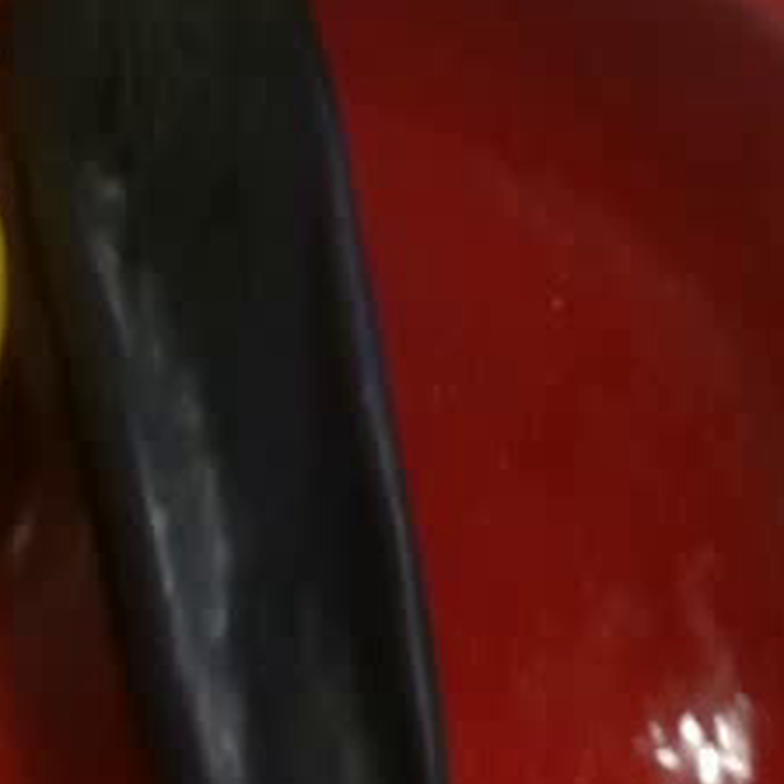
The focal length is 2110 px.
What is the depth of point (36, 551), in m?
0.265
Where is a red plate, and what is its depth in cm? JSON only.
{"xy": [757, 383], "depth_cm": 26.2}
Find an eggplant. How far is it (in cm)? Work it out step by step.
Pixel: (229, 495)
Endpoints: (112, 599), (412, 546)
Apparent size = √((412 - 112)² + (599 - 546)²) = 305 px
Actual size ≈ 3.4 cm
Distance = focal length × actual size / apparent size = 2110 × 3.4 / 305 = 23.5 cm
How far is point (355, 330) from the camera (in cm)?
24.3
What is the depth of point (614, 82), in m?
0.262
